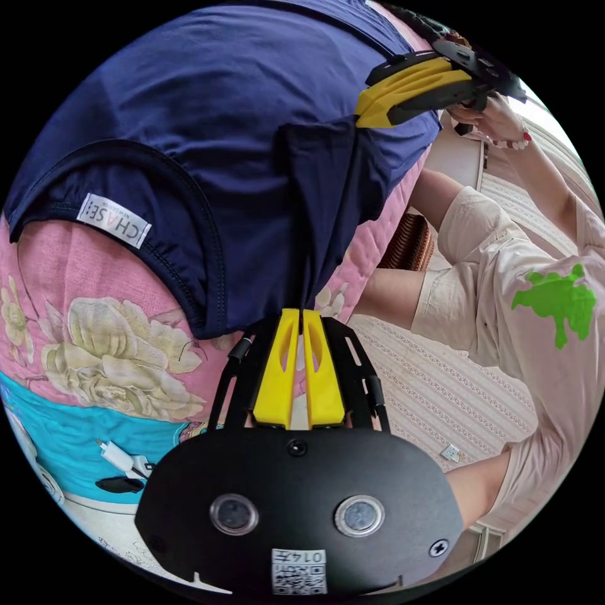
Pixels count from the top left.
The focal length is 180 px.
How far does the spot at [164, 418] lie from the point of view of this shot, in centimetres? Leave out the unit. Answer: 15.4
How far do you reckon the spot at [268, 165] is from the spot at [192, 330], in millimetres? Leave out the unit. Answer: 142
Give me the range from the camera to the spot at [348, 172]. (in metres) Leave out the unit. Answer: 0.152
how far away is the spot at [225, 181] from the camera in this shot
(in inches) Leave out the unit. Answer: 3.8
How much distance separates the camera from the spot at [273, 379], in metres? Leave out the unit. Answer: 0.075
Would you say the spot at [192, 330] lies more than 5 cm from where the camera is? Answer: Yes.
